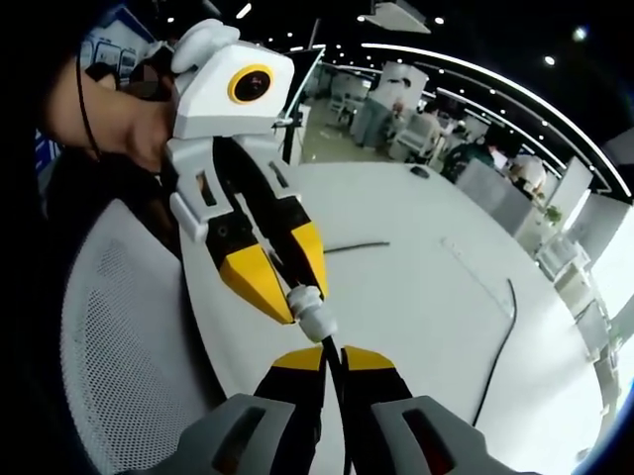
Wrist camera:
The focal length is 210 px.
At what distance from the camera does the point at [365, 216] appear in centimetres? No need to be exact. Digits only.
51
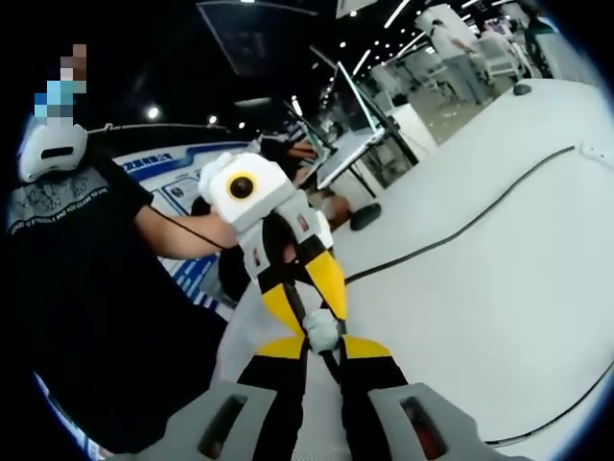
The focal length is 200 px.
At what distance from the camera does the gland at [320, 328] appear in centimetres? No need to be exact. Digits only.
11
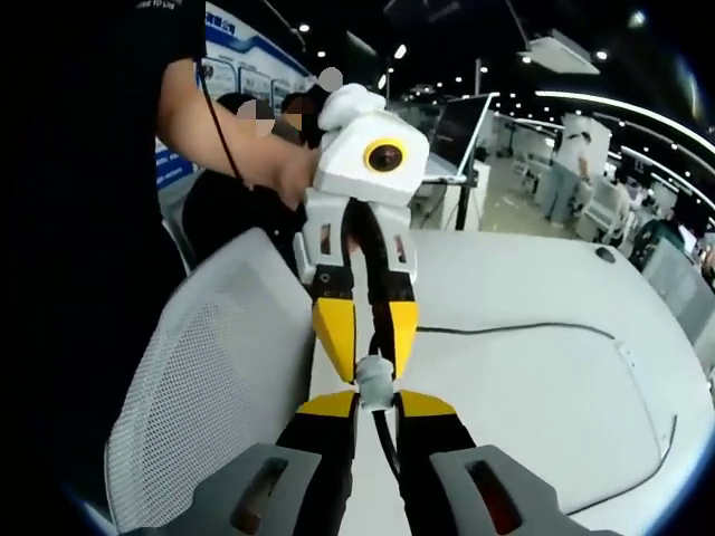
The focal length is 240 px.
At what distance from the camera does the gland at [374, 383] appear in centimetres? No need to be exact. Digits only.
11
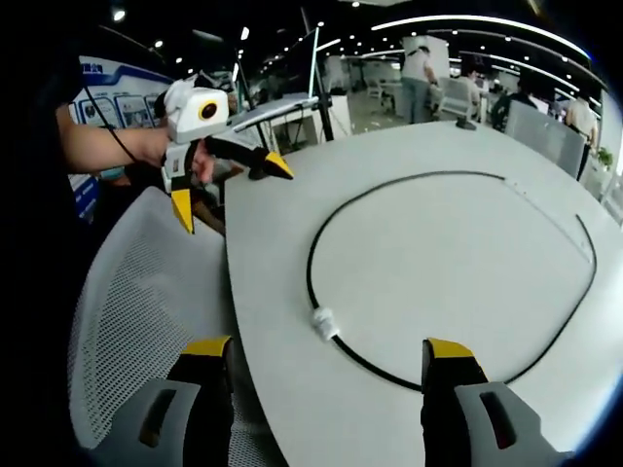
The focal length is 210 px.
At what distance from the camera does the point at [212, 283] appear in centimetres? No need to be exact. Digits only.
27
